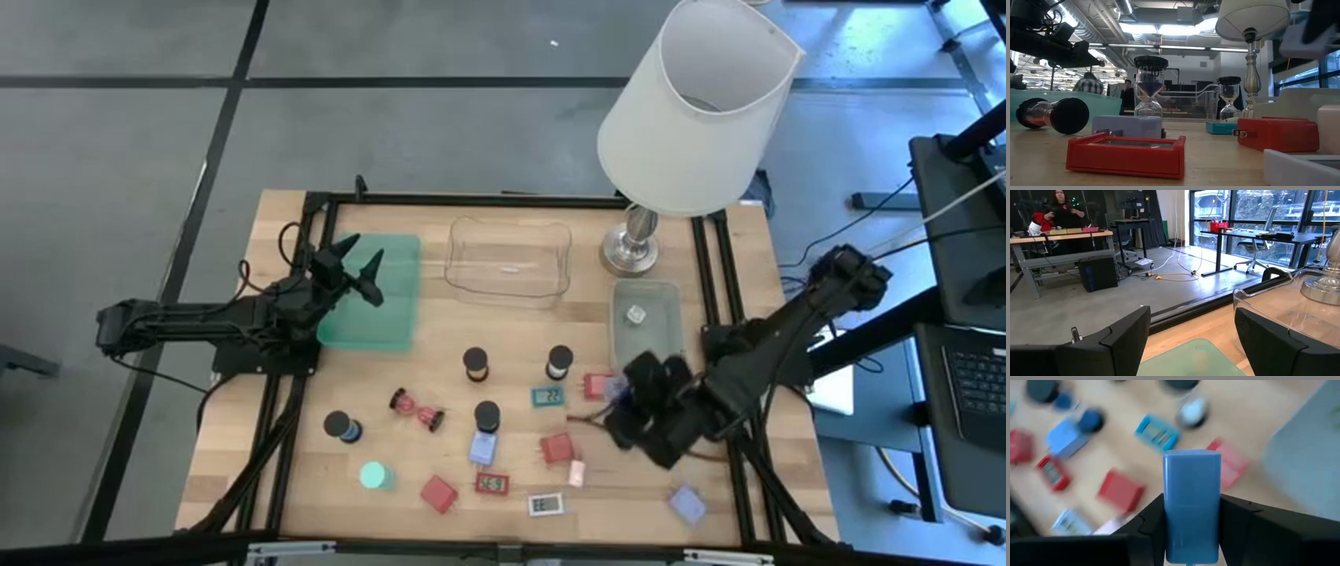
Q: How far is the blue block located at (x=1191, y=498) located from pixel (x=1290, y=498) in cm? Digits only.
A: 20
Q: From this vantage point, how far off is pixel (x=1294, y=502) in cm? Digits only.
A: 21
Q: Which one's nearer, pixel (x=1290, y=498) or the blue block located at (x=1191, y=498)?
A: blue block located at (x=1191, y=498)
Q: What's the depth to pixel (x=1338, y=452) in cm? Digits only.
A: 21
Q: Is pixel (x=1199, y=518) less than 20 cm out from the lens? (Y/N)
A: Y
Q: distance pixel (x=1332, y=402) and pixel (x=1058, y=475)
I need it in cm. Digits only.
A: 42
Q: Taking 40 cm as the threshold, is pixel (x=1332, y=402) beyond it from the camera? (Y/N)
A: N
